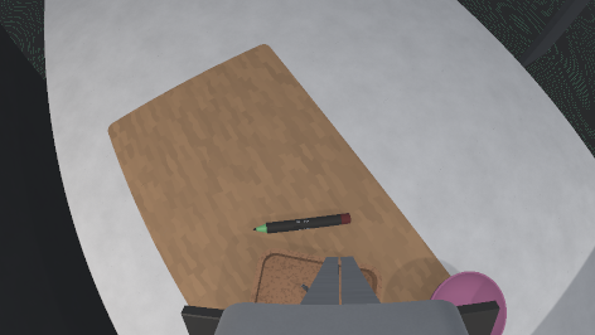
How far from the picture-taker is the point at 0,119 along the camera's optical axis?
63.8cm

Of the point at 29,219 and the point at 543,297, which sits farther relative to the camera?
the point at 29,219

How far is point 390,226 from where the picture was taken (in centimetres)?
48.2

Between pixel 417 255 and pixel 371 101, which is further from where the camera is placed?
pixel 371 101

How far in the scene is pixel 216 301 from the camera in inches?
17.08

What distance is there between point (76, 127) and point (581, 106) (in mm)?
2779

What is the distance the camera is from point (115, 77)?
57.4 centimetres

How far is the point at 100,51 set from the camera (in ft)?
1.969

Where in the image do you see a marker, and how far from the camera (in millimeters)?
(304, 223), 465 millimeters

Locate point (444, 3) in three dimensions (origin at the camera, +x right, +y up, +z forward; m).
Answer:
(0.355, 0.408, 0.694)

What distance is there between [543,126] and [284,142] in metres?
0.546

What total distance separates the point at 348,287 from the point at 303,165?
390 millimetres

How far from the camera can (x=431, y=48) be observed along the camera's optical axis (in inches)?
24.69

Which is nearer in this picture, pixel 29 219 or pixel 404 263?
pixel 404 263

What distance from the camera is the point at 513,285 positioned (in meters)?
0.444

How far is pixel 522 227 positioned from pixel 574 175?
0.680 feet

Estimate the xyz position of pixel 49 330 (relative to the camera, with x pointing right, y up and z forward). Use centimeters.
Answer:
(-51.1, -32.9, 49.2)

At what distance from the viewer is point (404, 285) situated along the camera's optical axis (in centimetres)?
44.8
